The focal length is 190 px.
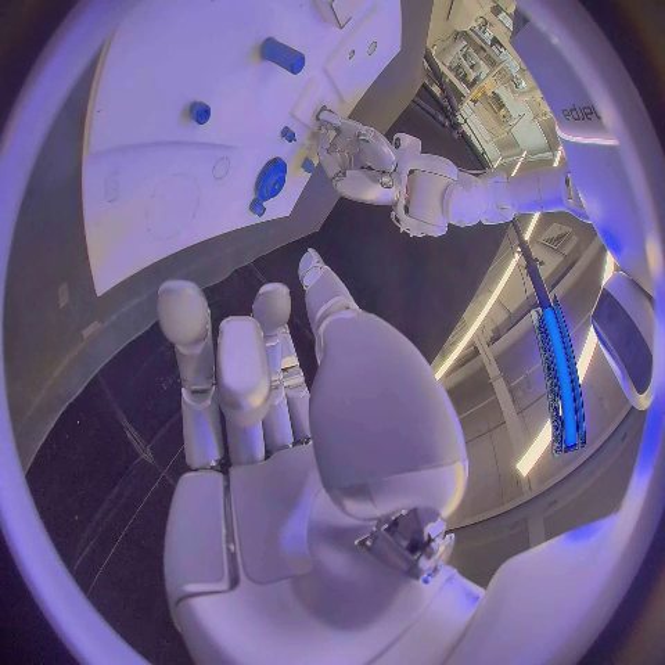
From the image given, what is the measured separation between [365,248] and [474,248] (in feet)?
2.465

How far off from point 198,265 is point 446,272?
1271 millimetres

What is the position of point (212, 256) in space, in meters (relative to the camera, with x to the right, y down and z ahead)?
(-0.188, -0.100, 0.266)

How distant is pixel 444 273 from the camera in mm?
1036

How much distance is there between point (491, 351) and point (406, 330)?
1.889 meters

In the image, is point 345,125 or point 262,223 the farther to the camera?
point 262,223

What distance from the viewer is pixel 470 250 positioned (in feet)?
3.151

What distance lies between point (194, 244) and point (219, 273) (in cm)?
11.0

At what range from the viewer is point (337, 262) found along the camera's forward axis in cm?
112.5

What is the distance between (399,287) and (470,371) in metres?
1.876

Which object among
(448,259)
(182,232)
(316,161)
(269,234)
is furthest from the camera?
(448,259)

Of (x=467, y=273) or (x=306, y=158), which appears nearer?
(x=306, y=158)

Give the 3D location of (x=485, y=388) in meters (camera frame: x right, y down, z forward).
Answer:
(1.979, 0.560, 1.777)

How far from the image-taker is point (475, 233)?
92.0 centimetres

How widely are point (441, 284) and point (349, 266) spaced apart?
0.607 m

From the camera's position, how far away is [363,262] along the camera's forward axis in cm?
110.0

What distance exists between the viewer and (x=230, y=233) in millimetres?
272

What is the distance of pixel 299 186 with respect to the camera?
1.179ft

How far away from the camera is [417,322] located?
1.161 metres

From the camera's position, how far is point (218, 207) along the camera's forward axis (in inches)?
7.73

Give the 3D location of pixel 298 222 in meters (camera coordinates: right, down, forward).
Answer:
(-0.084, -0.268, 0.526)

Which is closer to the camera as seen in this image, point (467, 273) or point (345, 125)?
point (345, 125)

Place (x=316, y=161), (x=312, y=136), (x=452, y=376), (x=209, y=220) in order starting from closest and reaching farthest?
1. (x=209, y=220)
2. (x=312, y=136)
3. (x=316, y=161)
4. (x=452, y=376)
